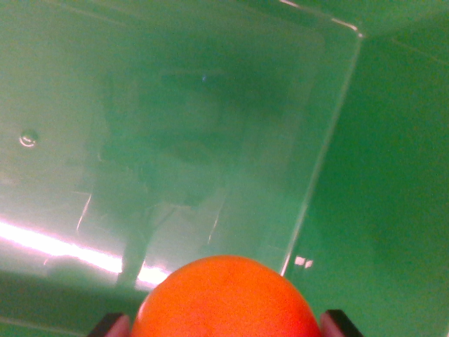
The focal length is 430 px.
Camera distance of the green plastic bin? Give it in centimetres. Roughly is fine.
25 cm, roughly.
